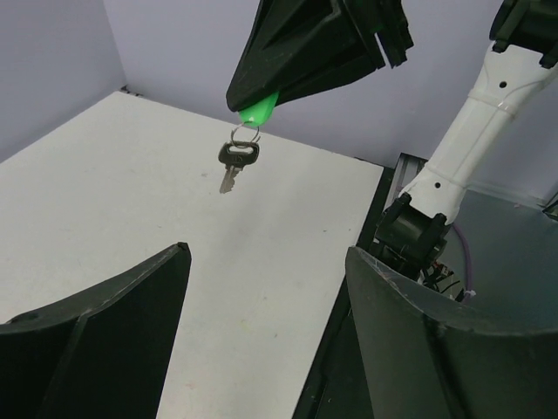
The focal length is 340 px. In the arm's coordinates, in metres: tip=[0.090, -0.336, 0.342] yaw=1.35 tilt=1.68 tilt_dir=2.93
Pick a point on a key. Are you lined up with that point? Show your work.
Key: at (235, 156)
Going straight down, the gripper lands: below the image
Error right in the image ≈ -0.021 m
Error up in the image ≈ 0.071 m
Image right, in the arm's axes = (cos(yaw), sin(yaw)) = (cos(1.35), sin(1.35)) = (0.219, 0.976)
Image up, in the arm's axes = (-sin(yaw), cos(yaw)) = (-0.976, 0.219)
Move = error right × image right + error up × image up = -0.021 × (0.219, 0.976) + 0.071 × (-0.976, 0.219) = (-0.074, -0.005) m
Goal = tip + move = (0.090, -0.336) + (-0.074, -0.005) = (0.016, -0.341) m
Distance to move = √((-0.074)² + (-0.005)²) = 0.074 m
Lined up (within 0.02 m)? 0.074 ≥ 0.02, so no
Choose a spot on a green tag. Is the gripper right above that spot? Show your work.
Green tag: at (255, 115)
Going straight down, the gripper lands: below the image
Error right in the image ≈ -0.010 m
Error up in the image ≈ 0.078 m
Image right, in the arm's axes = (cos(yaw), sin(yaw)) = (cos(1.35), sin(1.35)) = (0.219, 0.976)
Image up, in the arm's axes = (-sin(yaw), cos(yaw)) = (-0.976, 0.219)
Move = error right × image right + error up × image up = -0.010 × (0.219, 0.976) + 0.078 × (-0.976, 0.219) = (-0.078, 0.007) m
Goal = tip + move = (0.090, -0.336) + (-0.078, 0.007) = (0.012, -0.329) m
Distance to move = √((-0.078)² + 0.007²) = 0.078 m
Lined up (within 0.02 m)? 0.078 ≥ 0.02, so no
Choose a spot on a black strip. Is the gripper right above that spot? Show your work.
Black strip: at (337, 314)
Going straight down, the gripper lands: below the image
Error right in the image ≈ 0.104 m
Error up in the image ≈ 0.150 m
Image right, in the arm's axes = (cos(yaw), sin(yaw)) = (cos(1.35), sin(1.35)) = (0.219, 0.976)
Image up, in the arm's axes = (-sin(yaw), cos(yaw)) = (-0.976, 0.219)
Move = error right × image right + error up × image up = 0.104 × (0.219, 0.976) + 0.150 × (-0.976, 0.219) = (-0.124, 0.134) m
Goal = tip + move = (0.090, -0.336) + (-0.124, 0.134) = (-0.034, -0.202) m
Distance to move = √((-0.124)² + 0.134²) = 0.183 m
Lined up (within 0.02 m)? 0.183 ≥ 0.02, so no
